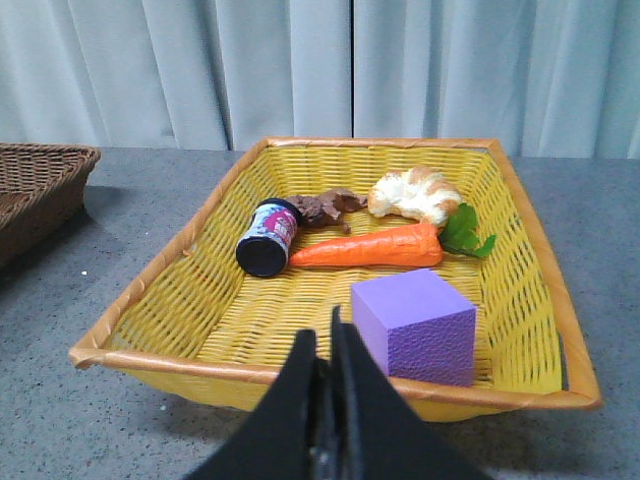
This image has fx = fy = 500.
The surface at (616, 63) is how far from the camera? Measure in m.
approx. 0.633 m
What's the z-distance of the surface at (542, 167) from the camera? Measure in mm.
approx. 673 mm
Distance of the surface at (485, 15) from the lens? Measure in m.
approx. 0.613 m
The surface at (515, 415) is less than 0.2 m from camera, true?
nope
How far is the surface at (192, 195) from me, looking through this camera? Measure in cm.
approx. 63.8 cm
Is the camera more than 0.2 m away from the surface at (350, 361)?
nope
